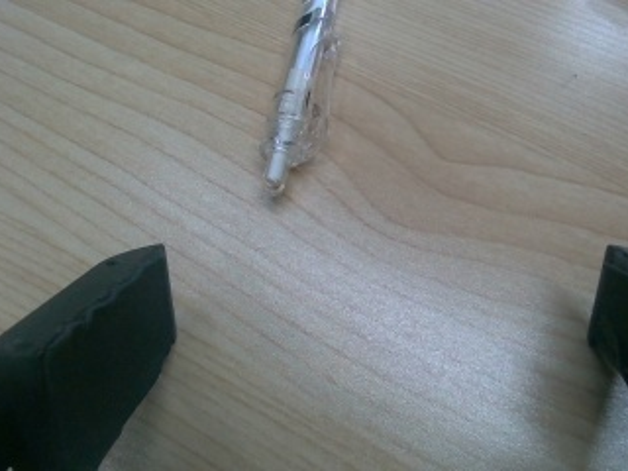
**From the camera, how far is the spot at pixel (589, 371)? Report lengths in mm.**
approximately 91 millimetres

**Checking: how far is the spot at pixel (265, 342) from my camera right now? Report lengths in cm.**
approximately 10 centimetres

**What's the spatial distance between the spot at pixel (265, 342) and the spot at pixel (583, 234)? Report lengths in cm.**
approximately 8 centimetres

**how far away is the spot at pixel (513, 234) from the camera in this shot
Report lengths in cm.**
approximately 11 centimetres

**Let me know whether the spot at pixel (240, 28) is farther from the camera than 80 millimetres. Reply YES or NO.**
YES

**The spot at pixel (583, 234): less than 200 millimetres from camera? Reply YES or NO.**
YES

